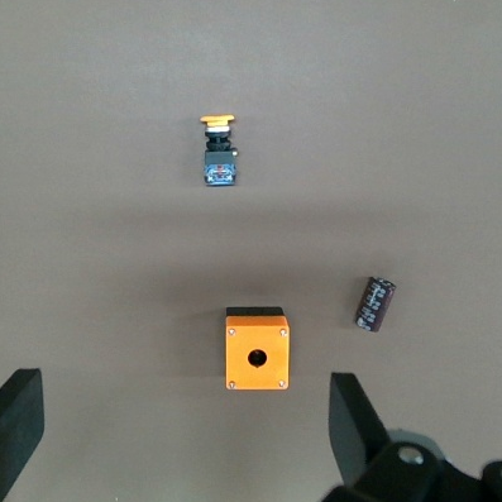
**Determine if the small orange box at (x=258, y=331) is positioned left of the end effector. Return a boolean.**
False

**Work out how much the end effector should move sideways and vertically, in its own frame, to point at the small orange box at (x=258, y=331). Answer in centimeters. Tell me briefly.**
Move 5.4 cm to the right and 12.7 cm down.

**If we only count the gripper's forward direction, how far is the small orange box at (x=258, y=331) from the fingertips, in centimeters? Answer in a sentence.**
For the fingertips to be even with the small orange box at (x=258, y=331), the arm must advance 37.8 cm.

